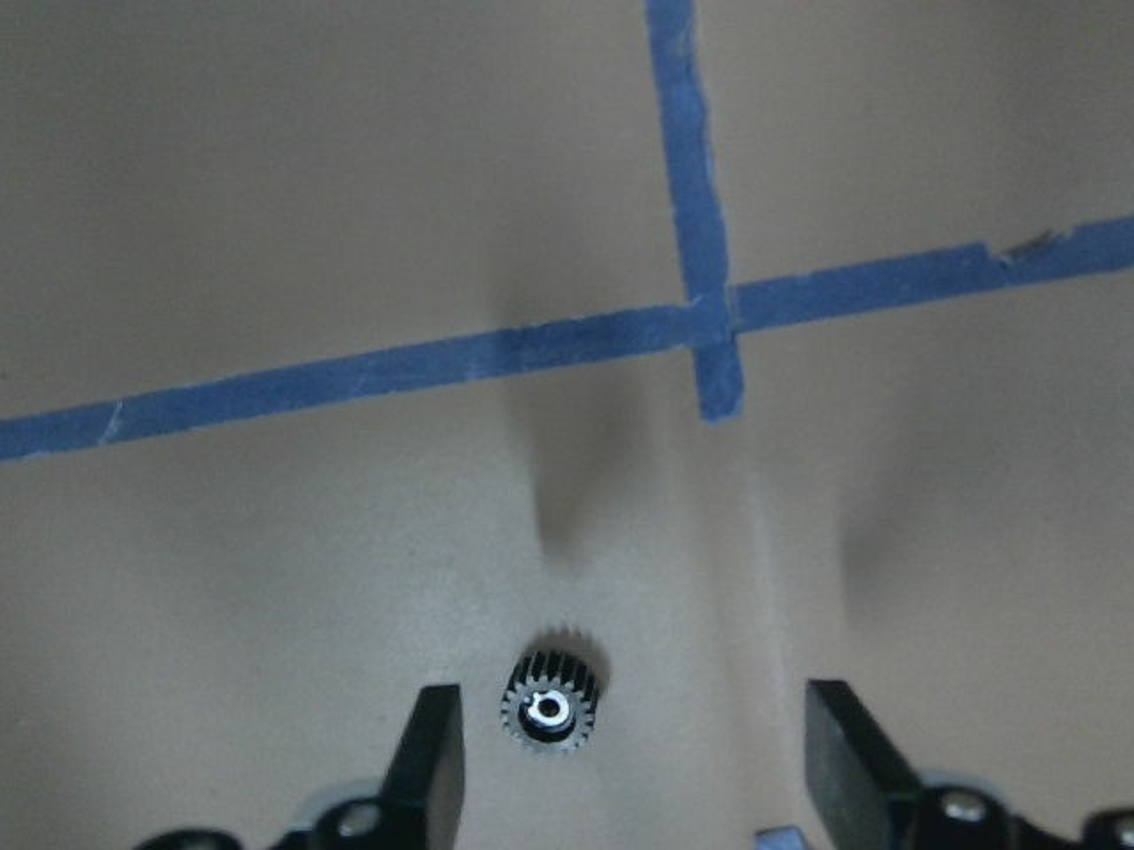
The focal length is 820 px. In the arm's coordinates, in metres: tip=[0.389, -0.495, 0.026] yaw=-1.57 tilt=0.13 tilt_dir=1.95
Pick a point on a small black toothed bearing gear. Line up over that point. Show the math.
Small black toothed bearing gear: at (550, 703)
Going straight down, the gripper lands at: (637, 652)
Error right in the picture ≈ -0.020 m
Error up in the picture ≈ -0.011 m
Picture right, in the arm's axes = (cos(yaw), sin(yaw)) = (cos(-1.57), sin(-1.57)) = (0.001, -1.000)
Picture up, in the arm's axes = (-sin(yaw), cos(yaw)) = (1.000, 0.001)
Move = error right × picture right + error up × picture up = -0.020 × (0.001, -1.000) + (-0.011) × (1.000, 0.001) = (-0.011, 0.020) m
Goal = tip + move = (0.389, -0.495) + (-0.011, 0.020) = (0.378, -0.475) m
Length of the move = √((-0.011)² + 0.020²) = 0.023 m
Lined up before the move (within 0.02 m)? 0.023 ≥ 0.02, so no
